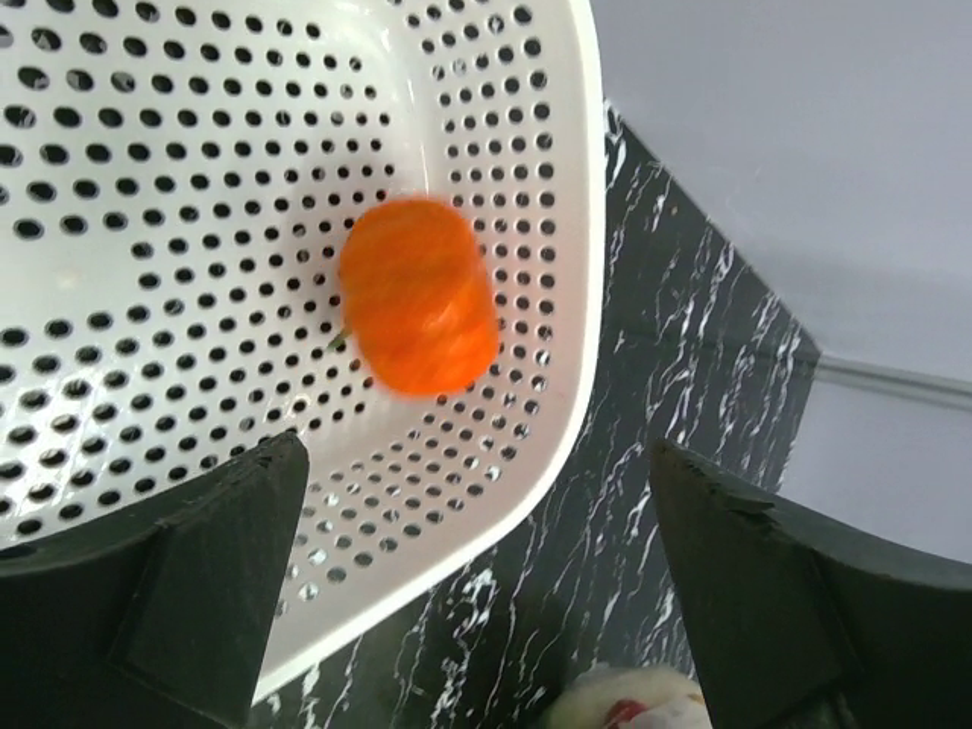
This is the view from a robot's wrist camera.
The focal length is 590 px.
**Question:** Along the gripper's pointing direction, how far is the fingertip plane from the orange round fruit at (x=418, y=296)?
[1] 3.9 cm
[2] 26.0 cm
[3] 7.4 cm
[4] 13.9 cm
**Answer:** [3]

**Question:** teleop check: sideways distance from claw to the orange round fruit at (x=418, y=296)?
[1] 2.3 cm to the right
[2] 2.3 cm to the left
**Answer:** [2]

